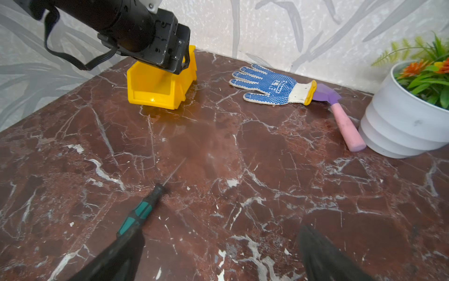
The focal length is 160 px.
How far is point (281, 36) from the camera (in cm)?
46.8
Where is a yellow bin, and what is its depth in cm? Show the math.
Location: (152, 82)
Edges: (127, 79), (196, 76)
Apparent size = √((196 − 127)² + (79 − 76)²) = 69 px
True size ≈ 17.8 cm
Distance = focal length × true size ÷ apparent size = 160 × 17.8 ÷ 69 = 41.3 cm
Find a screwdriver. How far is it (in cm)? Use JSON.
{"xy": [139, 214], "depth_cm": 23.3}
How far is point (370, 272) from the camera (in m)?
0.201
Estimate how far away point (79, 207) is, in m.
0.265
